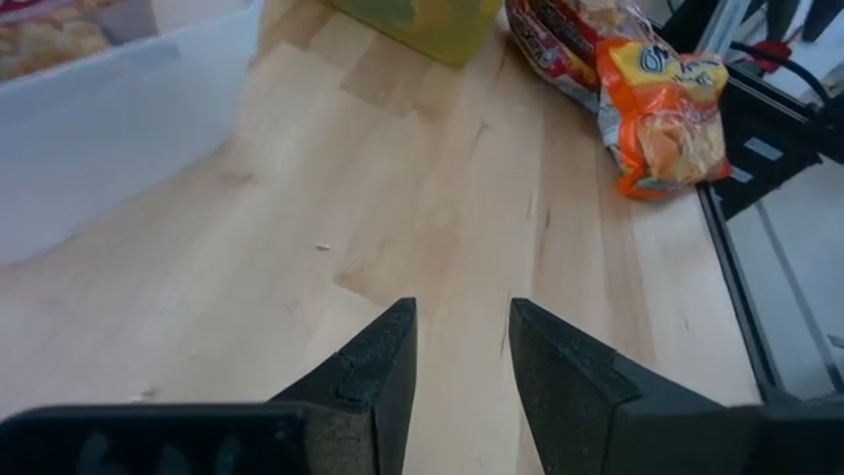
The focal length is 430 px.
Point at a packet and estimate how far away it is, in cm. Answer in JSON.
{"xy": [663, 85], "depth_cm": 27.2}
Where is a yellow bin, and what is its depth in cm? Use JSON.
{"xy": [438, 25], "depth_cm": 29.2}
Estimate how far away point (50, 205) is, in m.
0.130
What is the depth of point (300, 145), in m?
0.210
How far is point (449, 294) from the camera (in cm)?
19.0
